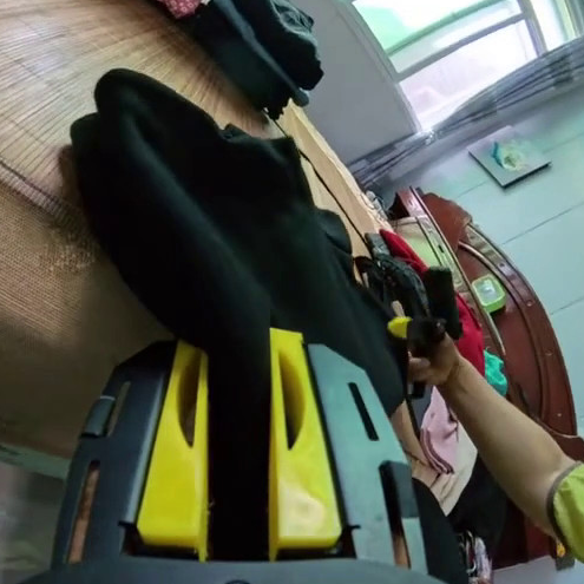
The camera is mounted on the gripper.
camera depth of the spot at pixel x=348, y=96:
2787mm
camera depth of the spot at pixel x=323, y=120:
2935mm
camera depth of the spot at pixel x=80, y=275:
191mm
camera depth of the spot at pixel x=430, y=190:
3138mm
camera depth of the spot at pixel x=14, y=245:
158mm
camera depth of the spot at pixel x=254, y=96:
866mm
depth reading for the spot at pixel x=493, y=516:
1150mm
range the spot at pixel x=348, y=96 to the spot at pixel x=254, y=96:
2366mm
